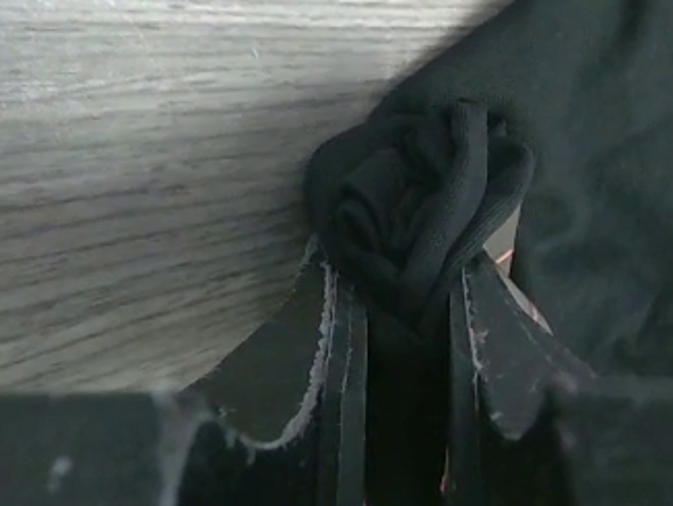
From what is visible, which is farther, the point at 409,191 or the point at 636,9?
the point at 636,9

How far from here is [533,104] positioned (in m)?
0.182

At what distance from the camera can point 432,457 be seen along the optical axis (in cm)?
12.8

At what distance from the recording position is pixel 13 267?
0.391 ft

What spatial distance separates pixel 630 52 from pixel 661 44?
0.014 meters

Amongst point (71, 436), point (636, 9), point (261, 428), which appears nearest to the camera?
point (71, 436)

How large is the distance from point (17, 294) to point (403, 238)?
0.057 metres

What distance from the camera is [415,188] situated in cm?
14.0

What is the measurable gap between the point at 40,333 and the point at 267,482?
0.086 metres

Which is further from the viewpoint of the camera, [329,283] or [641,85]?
[641,85]

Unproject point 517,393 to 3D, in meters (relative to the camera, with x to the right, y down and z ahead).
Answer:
(0.018, 0.014, 0.080)

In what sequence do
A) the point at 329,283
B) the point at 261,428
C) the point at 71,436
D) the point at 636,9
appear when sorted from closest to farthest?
the point at 71,436 → the point at 261,428 → the point at 329,283 → the point at 636,9

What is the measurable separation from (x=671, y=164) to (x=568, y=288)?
0.052 m

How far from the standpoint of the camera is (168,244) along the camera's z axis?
0.136m

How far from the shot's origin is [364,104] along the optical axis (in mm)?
157

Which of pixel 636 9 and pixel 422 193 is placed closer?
pixel 422 193

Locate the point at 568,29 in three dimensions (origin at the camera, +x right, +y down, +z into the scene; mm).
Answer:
(55, -53, 184)

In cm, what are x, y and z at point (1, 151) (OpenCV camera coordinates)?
(-4.5, -1.4, 11.3)

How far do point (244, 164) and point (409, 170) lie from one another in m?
0.029

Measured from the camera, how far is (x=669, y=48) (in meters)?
0.209

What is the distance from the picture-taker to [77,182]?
0.400 feet

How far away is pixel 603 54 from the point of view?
0.643ft
